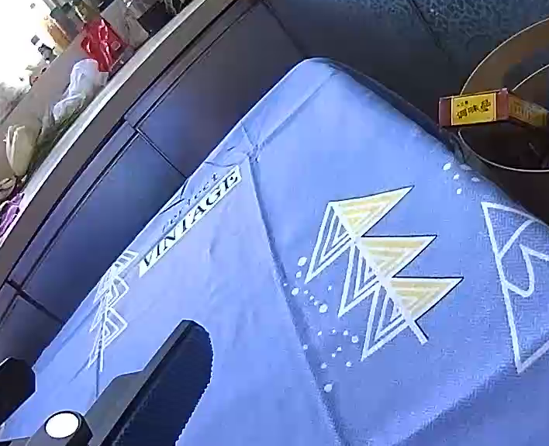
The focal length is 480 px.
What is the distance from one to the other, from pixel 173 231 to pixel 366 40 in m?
0.512

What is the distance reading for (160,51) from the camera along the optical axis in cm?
87.7

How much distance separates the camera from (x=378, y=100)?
40.6 centimetres

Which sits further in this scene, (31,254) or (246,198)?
(31,254)

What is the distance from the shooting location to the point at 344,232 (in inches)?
13.30

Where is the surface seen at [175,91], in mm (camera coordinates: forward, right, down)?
(910, -204, -251)

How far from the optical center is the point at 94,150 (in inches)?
33.90

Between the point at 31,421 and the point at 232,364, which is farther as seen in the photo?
the point at 31,421

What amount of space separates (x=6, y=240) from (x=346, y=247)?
0.745m

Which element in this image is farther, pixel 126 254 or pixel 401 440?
pixel 126 254

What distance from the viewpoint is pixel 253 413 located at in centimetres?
30.2

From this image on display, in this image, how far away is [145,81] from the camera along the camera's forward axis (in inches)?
34.52

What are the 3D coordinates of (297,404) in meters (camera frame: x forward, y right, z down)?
(0.281, 0.010, 0.112)

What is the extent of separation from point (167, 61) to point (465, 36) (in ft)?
1.846

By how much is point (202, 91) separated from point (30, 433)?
697mm

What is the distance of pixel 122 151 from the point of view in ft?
2.907

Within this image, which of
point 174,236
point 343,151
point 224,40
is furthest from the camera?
point 224,40

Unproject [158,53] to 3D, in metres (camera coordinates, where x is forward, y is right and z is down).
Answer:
(0.877, -0.240, -0.320)

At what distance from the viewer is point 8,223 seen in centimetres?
87.3

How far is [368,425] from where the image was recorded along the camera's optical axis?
238mm

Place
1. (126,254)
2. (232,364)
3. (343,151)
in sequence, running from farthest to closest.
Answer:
(126,254), (343,151), (232,364)

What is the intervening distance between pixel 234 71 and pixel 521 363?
34.43 inches

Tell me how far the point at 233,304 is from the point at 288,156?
0.518 ft
